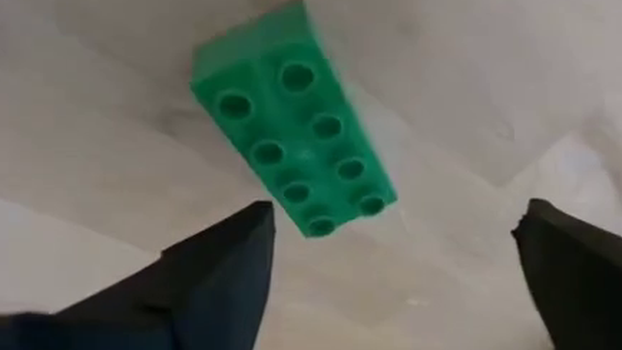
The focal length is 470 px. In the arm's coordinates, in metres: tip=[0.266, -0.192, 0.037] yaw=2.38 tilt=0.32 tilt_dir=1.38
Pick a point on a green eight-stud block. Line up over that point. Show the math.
Green eight-stud block: at (295, 141)
Going straight down, the gripper lands at: (364, 117)
Gap right in the picture: about -0.022 m
Gap up in the picture: about 0.016 m, after correcting for the viewing angle (in raw pixels, the point is below the landing spot)
Picture right, in the arm's axes = (cos(yaw), sin(yaw)) = (cos(2.38), sin(2.38)) = (-0.724, 0.690)
Picture up, in the arm's axes = (-sin(yaw), cos(yaw)) = (-0.690, -0.724)
Move = gap right * picture right + gap up * picture up = -0.022 * (-0.724, 0.690) + 0.016 * (-0.690, -0.724) = (0.005, -0.027) m
Goal = tip + move = (0.266, -0.192) + (0.005, -0.027) = (0.271, -0.219) m
Length of the move = sqrt(0.005^2 + (-0.027)^2) = 0.027 m
Lined up already (within 0.02 m)? 0.027 >= 0.02, so no
